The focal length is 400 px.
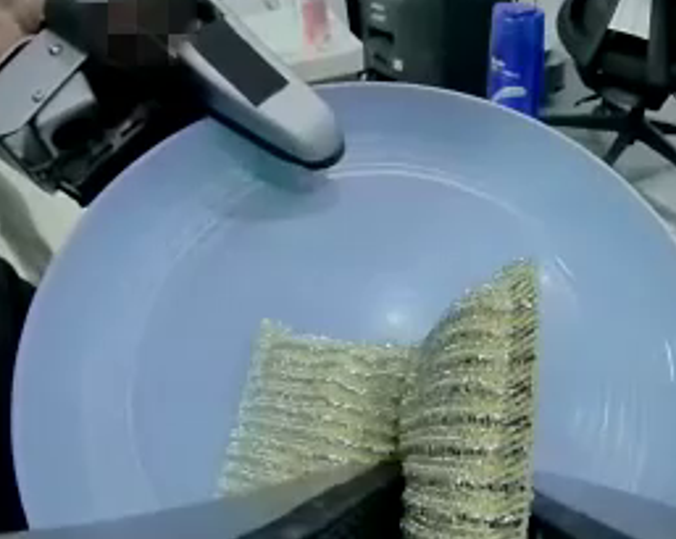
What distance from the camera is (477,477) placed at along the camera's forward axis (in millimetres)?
67

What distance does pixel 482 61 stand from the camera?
121.2 centimetres

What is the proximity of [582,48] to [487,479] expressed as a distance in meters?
1.131

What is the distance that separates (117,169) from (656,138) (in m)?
1.375

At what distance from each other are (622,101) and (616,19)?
25.1cm

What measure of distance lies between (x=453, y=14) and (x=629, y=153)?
80.2 cm

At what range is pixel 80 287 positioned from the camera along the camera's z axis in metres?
0.153

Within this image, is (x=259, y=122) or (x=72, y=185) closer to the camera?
(x=259, y=122)

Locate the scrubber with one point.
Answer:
(432, 458)

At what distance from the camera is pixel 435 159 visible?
0.180 meters

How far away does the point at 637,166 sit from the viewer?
110.5cm

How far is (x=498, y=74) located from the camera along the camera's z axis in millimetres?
327

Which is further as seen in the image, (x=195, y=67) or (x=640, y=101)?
(x=640, y=101)

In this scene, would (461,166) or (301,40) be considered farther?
(301,40)

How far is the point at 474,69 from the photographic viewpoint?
122.2 centimetres

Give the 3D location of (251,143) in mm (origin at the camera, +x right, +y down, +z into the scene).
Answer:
(-40, -56, 176)

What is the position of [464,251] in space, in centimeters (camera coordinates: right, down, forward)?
(5.7, -0.9, 17.3)

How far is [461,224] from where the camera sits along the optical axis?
175 mm
